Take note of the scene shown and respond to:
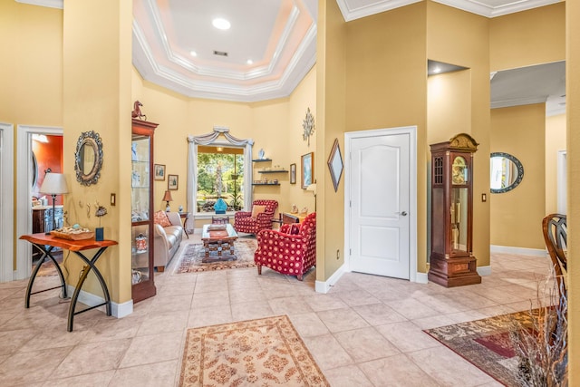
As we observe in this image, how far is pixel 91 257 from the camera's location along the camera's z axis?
117 inches

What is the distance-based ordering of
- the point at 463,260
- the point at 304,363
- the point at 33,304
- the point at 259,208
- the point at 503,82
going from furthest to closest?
the point at 259,208, the point at 503,82, the point at 463,260, the point at 33,304, the point at 304,363

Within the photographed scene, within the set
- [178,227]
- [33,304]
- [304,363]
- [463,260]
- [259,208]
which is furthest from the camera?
[259,208]

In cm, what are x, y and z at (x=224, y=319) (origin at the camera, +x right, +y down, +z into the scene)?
(-69, 132, 273)

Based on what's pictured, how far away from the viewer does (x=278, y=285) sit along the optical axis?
3.70 m

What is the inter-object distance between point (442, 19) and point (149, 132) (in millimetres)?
4468

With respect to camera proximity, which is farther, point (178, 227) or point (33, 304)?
point (178, 227)

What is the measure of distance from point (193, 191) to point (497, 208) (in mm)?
7521

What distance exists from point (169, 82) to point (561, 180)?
9570 mm

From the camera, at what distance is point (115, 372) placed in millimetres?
1938

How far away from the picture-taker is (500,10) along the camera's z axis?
13.4ft

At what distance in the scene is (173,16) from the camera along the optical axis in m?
4.91

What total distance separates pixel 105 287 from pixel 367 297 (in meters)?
2.99

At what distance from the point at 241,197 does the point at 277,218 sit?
5.53 feet

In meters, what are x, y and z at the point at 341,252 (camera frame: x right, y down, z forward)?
(0.80, 0.92, 4.07)

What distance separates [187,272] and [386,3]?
203 inches

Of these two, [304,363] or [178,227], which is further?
[178,227]

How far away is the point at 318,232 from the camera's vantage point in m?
3.57

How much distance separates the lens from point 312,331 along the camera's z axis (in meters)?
2.50

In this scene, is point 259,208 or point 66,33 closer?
point 66,33

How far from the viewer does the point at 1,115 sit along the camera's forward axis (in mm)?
3766

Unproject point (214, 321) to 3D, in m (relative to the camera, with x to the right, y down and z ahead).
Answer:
(-0.78, 1.32, 2.69)

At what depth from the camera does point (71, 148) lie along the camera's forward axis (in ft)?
10.3
